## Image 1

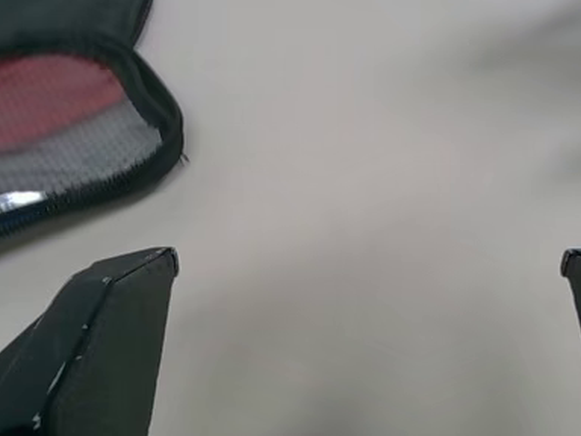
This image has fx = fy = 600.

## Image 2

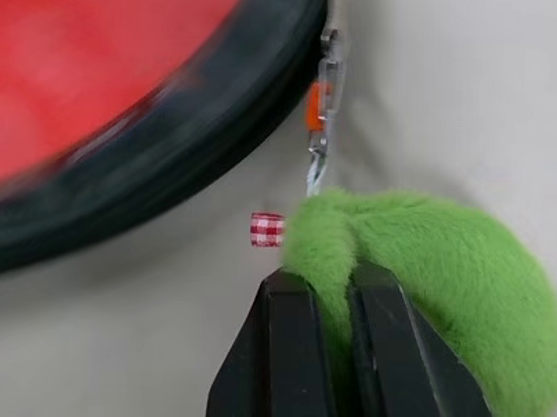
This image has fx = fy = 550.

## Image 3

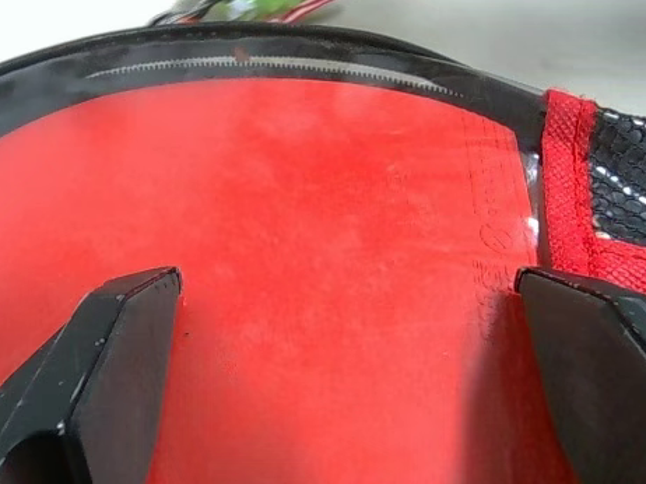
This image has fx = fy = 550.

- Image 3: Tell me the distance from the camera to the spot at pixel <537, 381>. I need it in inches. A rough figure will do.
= 4
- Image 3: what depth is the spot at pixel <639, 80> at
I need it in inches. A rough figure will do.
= 7
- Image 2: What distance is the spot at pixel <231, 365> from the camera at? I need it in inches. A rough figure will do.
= 3
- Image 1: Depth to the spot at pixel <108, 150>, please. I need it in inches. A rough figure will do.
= 9
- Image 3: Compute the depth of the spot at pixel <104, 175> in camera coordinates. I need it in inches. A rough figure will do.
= 5
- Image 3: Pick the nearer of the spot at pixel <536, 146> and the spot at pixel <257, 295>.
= spot at pixel <257, 295>
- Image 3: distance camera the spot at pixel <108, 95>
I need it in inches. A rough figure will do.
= 6
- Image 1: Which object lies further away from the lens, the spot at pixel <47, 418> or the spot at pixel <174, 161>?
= spot at pixel <174, 161>
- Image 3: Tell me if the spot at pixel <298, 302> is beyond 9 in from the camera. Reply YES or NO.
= NO
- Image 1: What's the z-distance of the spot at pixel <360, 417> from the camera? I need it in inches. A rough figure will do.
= 6
